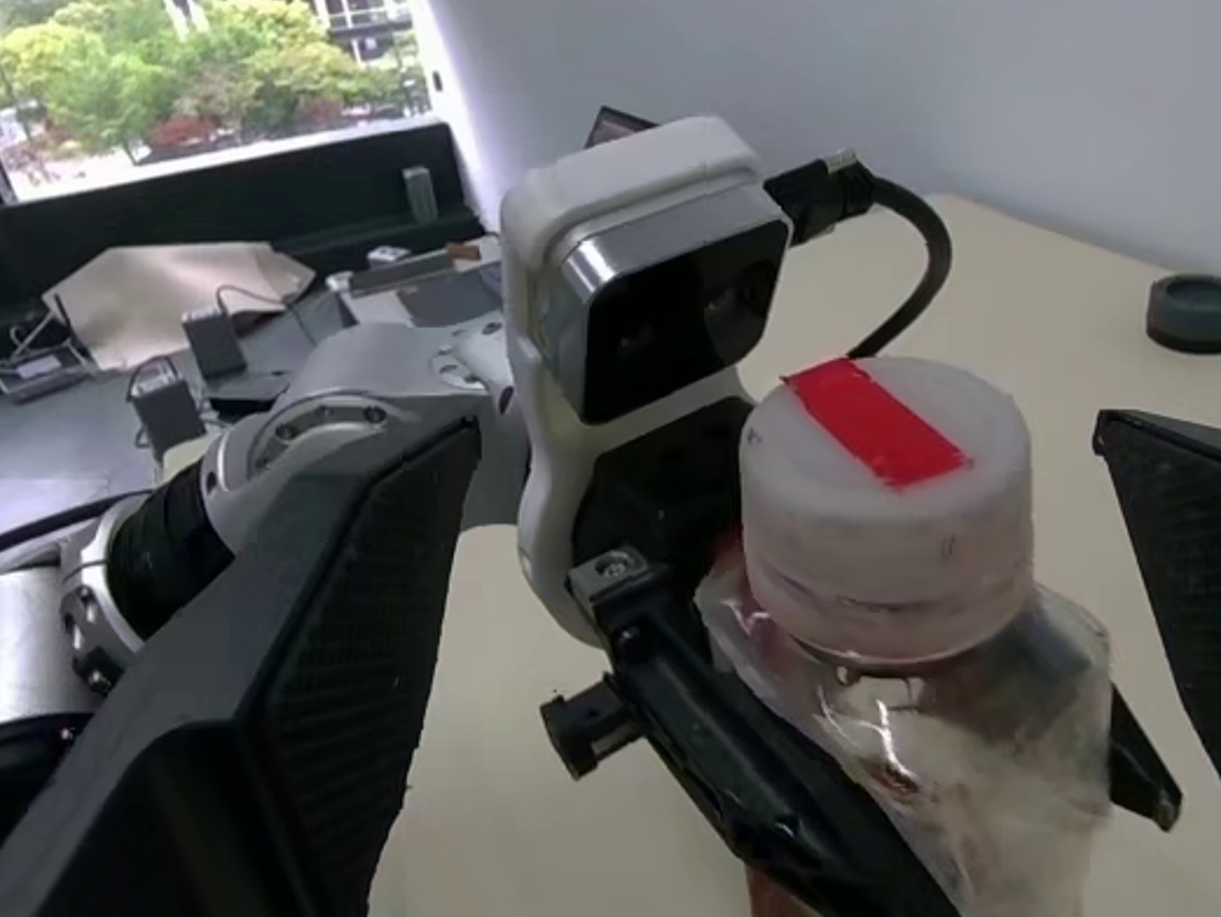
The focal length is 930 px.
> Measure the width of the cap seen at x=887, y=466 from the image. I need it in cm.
3.4
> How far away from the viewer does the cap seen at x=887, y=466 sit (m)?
0.107
